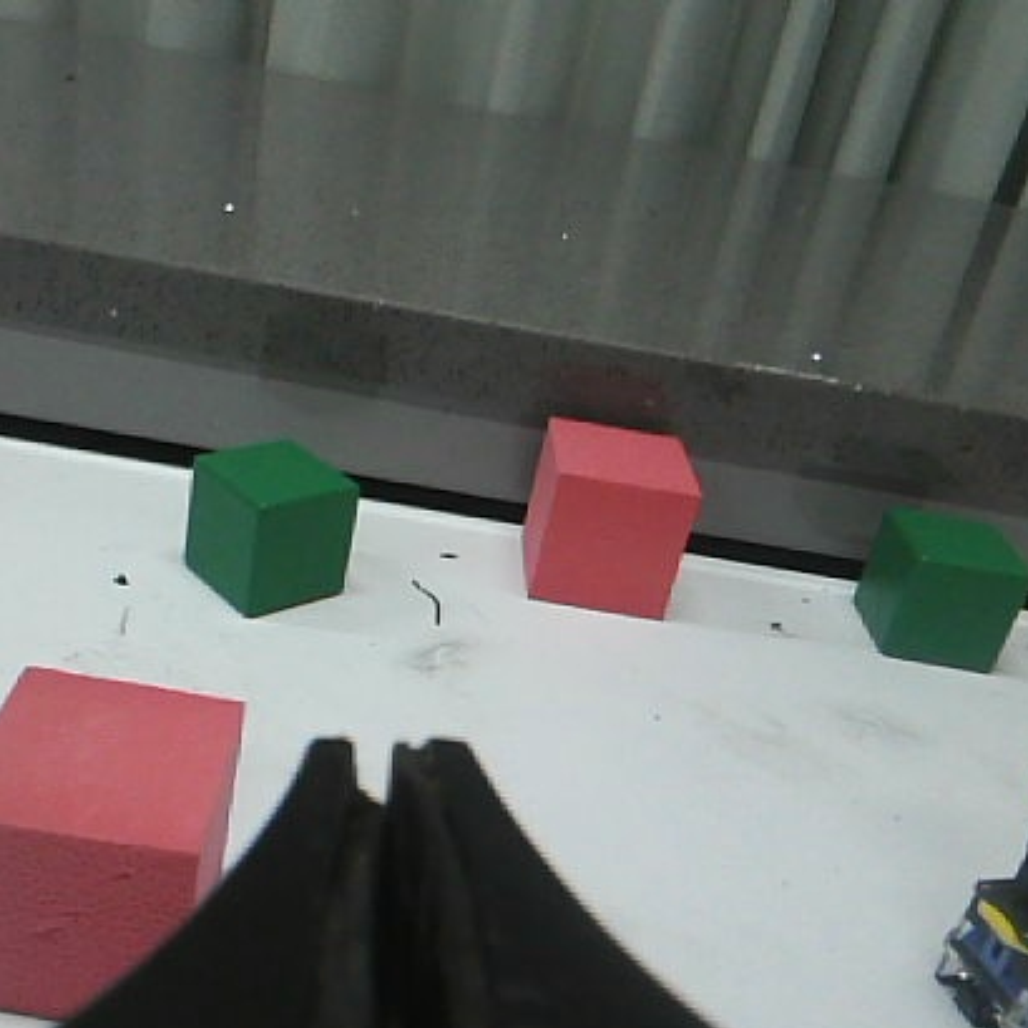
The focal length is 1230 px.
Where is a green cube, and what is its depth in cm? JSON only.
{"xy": [267, 508], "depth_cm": 45.3}
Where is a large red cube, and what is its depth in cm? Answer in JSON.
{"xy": [84, 815], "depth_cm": 27.6}
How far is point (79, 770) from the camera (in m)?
0.29
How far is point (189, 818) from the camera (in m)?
0.28
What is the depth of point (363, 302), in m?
0.54
